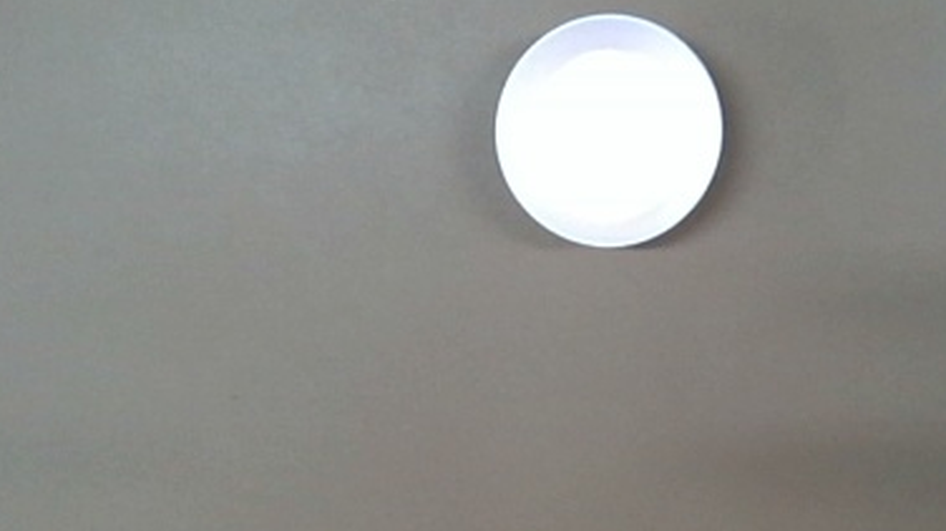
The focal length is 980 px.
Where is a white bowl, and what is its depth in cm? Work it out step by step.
Pixel: (607, 109)
Opposite edges: (608, 16), (608, 245)
Size in the image = 245 - 16 = 229 px
Real size ≈ 12.3 cm
Distance = focal length * real size / size in the image = 980 * 12.3 / 229 = 52.6 cm
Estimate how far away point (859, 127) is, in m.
0.547
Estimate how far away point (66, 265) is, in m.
0.595
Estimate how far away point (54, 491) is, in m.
0.628
